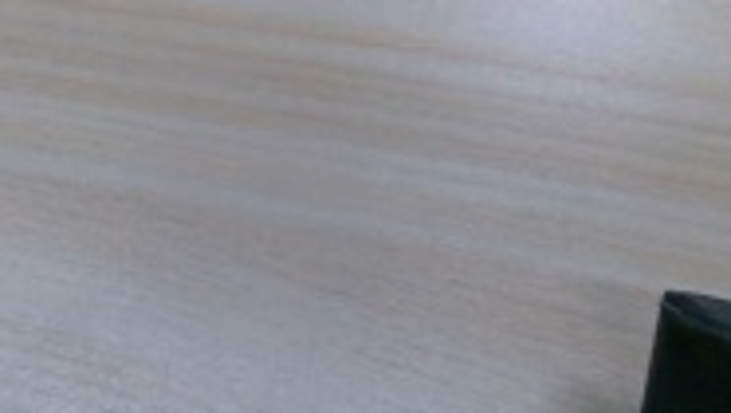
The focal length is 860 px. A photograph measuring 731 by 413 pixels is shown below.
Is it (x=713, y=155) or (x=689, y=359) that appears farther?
(x=713, y=155)

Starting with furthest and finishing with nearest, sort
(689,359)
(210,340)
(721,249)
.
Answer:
1. (721,249)
2. (210,340)
3. (689,359)

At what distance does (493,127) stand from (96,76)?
0.061 m

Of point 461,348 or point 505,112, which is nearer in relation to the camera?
point 461,348

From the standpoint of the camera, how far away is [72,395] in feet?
0.333

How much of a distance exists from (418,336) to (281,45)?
5.3cm

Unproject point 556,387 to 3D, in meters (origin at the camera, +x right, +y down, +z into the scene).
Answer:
(0.024, 0.023, 0.114)

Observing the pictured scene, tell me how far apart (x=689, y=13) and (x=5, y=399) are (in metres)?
0.124

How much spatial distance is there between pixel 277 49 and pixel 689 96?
0.211 feet

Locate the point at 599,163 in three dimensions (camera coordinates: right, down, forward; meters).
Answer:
(0.033, -0.006, 0.135)

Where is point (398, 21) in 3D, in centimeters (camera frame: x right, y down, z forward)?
(0.5, -3.0, 14.5)

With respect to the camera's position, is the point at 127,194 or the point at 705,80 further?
the point at 705,80

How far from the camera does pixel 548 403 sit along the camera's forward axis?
11.3 cm

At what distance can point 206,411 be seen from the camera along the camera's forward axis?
10.4cm

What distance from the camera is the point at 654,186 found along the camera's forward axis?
13.4 centimetres

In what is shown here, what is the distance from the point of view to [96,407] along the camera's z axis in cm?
10.1

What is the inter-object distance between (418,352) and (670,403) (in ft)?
0.108

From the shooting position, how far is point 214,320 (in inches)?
4.36

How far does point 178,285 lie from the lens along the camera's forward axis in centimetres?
11.2

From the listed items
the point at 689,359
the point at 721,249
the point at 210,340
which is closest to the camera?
the point at 689,359

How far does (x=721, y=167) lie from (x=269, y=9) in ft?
0.238

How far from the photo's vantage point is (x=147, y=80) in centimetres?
13.1

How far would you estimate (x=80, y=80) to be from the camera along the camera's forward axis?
0.129 meters
